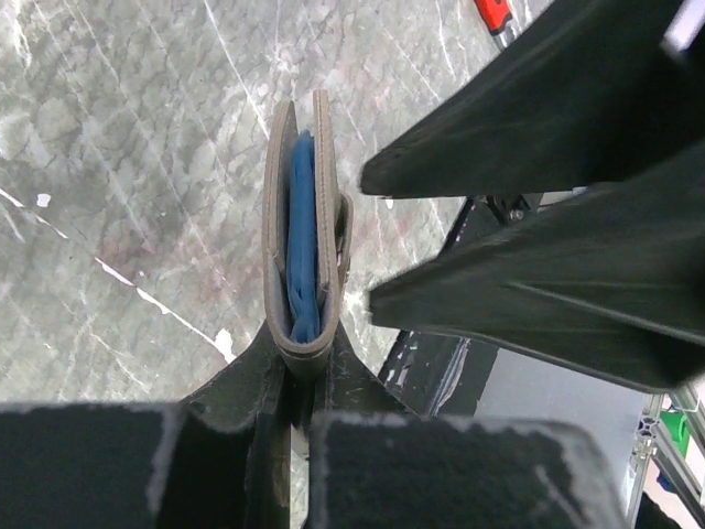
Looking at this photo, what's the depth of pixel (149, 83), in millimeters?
approx. 266 millimeters
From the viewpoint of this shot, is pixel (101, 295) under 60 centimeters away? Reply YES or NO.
YES
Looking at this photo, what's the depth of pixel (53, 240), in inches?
approx. 9.2 inches
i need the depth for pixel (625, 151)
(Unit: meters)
approx. 0.148 meters
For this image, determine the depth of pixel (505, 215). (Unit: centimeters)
approx. 48.1 centimeters
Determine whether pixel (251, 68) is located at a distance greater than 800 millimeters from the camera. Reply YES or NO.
NO
